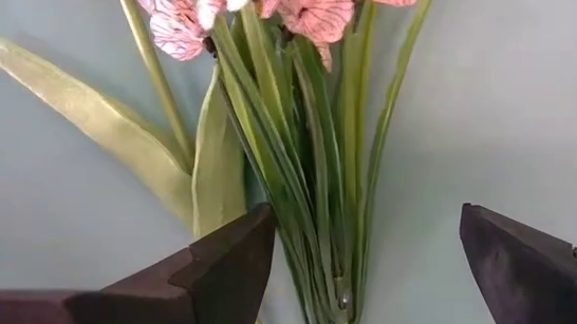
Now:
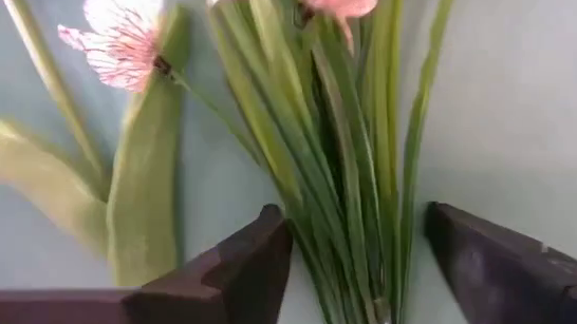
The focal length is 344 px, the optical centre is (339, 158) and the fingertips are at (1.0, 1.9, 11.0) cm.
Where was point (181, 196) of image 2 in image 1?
[249, 172]
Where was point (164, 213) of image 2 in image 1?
[236, 185]
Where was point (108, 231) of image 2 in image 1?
[193, 203]
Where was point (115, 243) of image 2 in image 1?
[198, 214]
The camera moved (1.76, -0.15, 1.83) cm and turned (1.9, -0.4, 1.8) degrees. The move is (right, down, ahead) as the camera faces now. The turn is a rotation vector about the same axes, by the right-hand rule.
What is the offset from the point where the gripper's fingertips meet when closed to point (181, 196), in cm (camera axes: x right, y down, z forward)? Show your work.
Same point in image 1: (249, 172)
Lens distortion: small
Without the rotation = (249, 172) rotated by (-1.9, 0.4, -1.8) degrees = (252, 186)
Disparity in x = 252 − 181 = 71 px
Pixels from centre = 252 − 339 = -87 px
Depth = (focal length × move right − pixels from centre × move ahead) / disparity = (344 × 1.76 − (-87) × 1.83) / 71 = (605.44 − (-159.21)) / 71 = 764.65 / 71 = 10.8 cm
Right of the camera = (x − centre x) × depth / focal length = (181 − 339) × 10.8 / 344 = -5.0 cm
Down from the camera = (y − centre y) × depth / focal length = (196 − 158) × 10.8 / 344 = 1.2 cm
Offset = (right, down, depth) − fingertips = (-5.0, 1.2, 10.8) − (1.0, 1.9, 11.0) = (-6.0, -0.7, -0.2) cm
If I closed now, would that point be between the fingertips? no
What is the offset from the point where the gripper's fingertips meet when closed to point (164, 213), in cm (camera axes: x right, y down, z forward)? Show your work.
Same point in image 1: (236, 185)
Lens distortion: small
Without the rotation = (236, 185) rotated by (-1.9, 0.4, -1.8) degrees = (239, 200)
Disparity in x = 239 − 164 = 75 px
Pixels from centre = 239 − 339 = -100 px
Depth = (focal length × move right − pixels from centre × move ahead) / disparity = (344 × 1.76 − (-100) × 1.83) / 75 = (605.44 − (-183)) / 75 = 788.44 / 75 = 10.5 cm
Right of the camera = (x − centre x) × depth / focal length = (164 − 339) × 10.5 / 344 = -5.3 cm
Down from the camera = (y − centre y) × depth / focal length = (213 − 158) × 10.5 / 344 = 1.7 cm
Offset = (right, down, depth) − fingertips = (-5.3, 1.7, 10.5) − (1.0, 1.9, 11.0) = (-6.3, -0.2, -0.5) cm
If I closed now, would that point be between the fingertips? no
